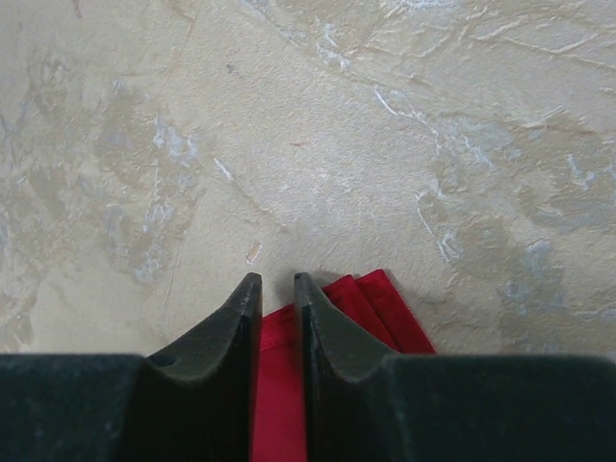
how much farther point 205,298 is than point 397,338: 0.04 m
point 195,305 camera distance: 0.18 m
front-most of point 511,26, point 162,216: point 511,26
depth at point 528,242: 0.12 m
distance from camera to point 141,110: 0.18 m
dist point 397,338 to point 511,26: 0.10 m
